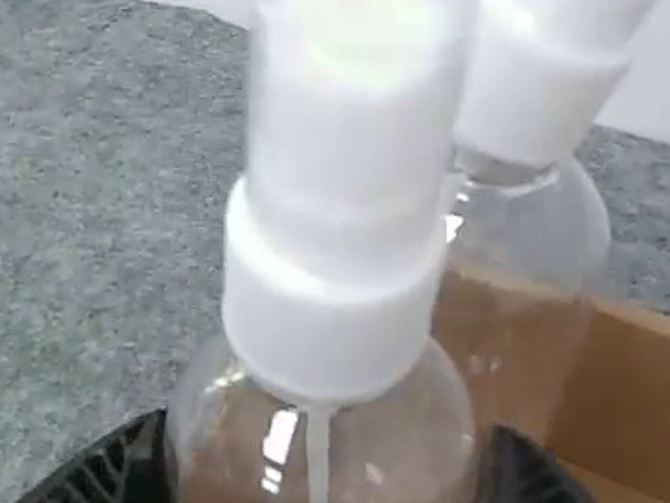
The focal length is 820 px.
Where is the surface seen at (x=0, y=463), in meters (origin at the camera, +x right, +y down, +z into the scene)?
(-0.083, 0.053, 0.199)

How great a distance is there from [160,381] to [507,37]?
14.9 centimetres

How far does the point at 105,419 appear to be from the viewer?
210mm

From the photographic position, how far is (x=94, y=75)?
1.039 ft

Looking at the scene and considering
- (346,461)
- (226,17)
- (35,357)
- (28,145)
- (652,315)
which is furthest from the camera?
(226,17)

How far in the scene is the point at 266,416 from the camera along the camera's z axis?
0.100 meters

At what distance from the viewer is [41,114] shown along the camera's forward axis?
0.300 metres

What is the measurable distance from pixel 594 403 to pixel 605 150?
0.425 feet

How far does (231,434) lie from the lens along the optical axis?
103mm

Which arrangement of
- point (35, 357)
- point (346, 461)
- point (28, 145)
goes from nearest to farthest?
1. point (346, 461)
2. point (35, 357)
3. point (28, 145)

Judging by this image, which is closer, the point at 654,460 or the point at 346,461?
the point at 346,461

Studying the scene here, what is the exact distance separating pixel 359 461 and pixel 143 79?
9.70 inches

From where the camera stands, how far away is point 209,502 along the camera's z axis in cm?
10.9

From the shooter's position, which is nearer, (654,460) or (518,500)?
(518,500)

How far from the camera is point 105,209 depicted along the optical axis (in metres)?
0.265

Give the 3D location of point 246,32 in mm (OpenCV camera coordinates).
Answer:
(-37, -91, 342)

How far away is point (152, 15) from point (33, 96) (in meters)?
0.069

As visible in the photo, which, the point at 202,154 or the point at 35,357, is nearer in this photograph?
the point at 35,357

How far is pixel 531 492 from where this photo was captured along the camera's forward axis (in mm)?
109

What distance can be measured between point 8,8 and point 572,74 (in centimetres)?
31.1

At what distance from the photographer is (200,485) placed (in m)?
0.108

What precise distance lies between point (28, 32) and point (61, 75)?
0.038 m

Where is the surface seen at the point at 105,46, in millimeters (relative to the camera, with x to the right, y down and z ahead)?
(-93, -83, 332)
